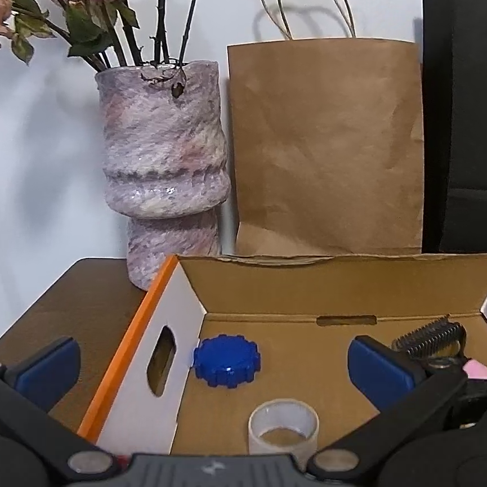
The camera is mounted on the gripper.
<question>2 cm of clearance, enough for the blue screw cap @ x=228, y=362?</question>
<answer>No</answer>
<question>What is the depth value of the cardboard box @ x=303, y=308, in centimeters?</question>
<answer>38.5 cm</answer>
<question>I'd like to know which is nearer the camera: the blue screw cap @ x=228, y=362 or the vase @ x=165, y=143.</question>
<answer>The blue screw cap</answer>
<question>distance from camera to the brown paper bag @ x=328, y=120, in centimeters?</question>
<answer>39.9 cm</answer>
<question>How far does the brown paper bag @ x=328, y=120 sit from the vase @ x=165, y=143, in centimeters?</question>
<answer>16.3 cm</answer>
